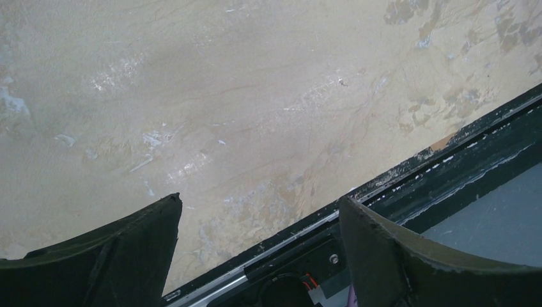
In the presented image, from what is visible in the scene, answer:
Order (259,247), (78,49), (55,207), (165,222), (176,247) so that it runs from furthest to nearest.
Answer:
(259,247), (176,247), (55,207), (78,49), (165,222)

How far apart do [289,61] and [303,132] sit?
7.9 centimetres

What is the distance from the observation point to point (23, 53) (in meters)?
0.21

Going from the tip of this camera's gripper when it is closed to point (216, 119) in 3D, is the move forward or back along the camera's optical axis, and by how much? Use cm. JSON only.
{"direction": "forward", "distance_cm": 12.8}

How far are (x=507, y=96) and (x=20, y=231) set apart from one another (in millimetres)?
613

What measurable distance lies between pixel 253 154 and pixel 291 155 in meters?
0.05

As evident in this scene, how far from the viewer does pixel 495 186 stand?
1.506ft

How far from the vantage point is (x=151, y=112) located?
0.26 m

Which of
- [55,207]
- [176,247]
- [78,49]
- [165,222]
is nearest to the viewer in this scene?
[165,222]

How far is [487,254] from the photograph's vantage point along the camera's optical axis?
1.734 feet

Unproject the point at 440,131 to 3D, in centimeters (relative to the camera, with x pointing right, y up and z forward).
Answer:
(22.9, 3.4, 37.7)

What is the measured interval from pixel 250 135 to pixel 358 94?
0.13 m

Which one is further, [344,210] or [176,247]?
[176,247]

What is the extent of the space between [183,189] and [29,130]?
14.0cm

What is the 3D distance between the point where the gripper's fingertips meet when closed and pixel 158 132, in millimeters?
162

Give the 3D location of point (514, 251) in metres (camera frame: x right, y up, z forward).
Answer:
(0.487, -0.194, 0.553)

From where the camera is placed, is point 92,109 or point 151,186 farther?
point 151,186

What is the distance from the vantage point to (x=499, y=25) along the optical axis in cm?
34.2

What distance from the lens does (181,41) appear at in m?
0.24

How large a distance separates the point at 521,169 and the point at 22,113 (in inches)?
26.61

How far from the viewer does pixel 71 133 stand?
0.790 ft

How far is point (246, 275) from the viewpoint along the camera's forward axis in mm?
370

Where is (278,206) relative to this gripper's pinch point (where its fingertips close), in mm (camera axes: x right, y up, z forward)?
(12, -39, 191)

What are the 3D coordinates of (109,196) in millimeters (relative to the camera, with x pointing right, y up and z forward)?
(-165, -40, 271)

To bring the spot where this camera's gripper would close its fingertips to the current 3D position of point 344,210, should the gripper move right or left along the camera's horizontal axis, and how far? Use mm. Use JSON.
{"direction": "right", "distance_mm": 42}

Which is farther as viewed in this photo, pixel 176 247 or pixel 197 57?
pixel 176 247

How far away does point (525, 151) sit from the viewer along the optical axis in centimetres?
44.9
